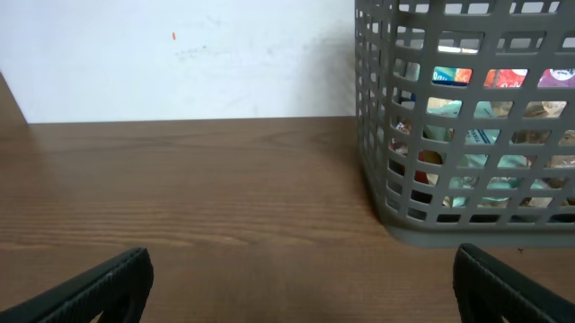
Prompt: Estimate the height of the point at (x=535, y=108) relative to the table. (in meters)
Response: 0.162

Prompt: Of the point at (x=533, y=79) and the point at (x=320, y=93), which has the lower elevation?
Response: point at (x=320, y=93)

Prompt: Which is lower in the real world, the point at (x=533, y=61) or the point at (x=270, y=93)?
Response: point at (x=270, y=93)

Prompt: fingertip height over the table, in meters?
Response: 0.166

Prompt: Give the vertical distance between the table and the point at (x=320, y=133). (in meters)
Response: 0.000

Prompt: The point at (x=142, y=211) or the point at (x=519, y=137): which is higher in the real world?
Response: point at (x=519, y=137)

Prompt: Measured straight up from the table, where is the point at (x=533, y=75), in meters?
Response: 0.190

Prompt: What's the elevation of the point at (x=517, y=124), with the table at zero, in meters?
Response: 0.154

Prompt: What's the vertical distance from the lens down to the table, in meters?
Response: 0.245

